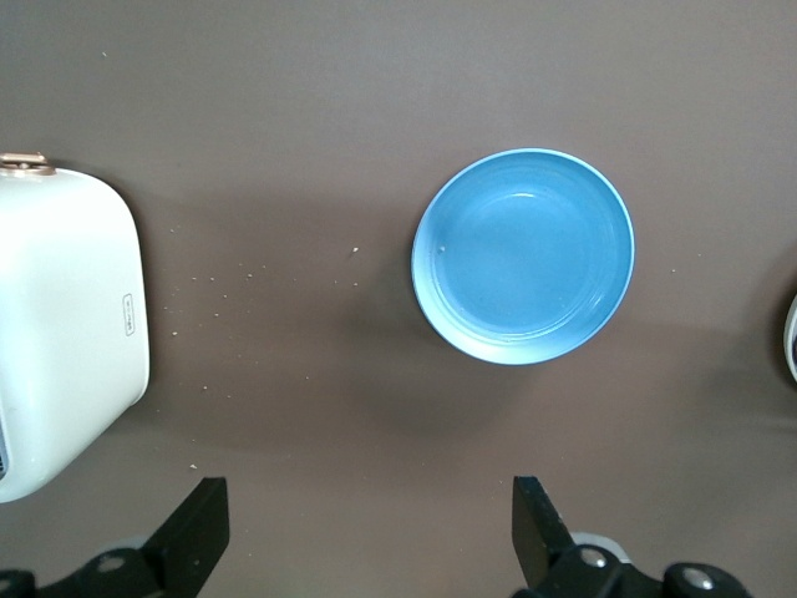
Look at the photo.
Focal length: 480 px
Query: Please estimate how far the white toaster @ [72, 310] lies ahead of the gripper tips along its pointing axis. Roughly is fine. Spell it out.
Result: eighteen centimetres
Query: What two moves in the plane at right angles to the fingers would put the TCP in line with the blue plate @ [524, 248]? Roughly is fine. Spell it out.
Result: twelve centimetres right, nine centimetres up
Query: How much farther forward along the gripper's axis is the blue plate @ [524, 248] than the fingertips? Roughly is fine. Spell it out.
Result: twenty-nine centimetres
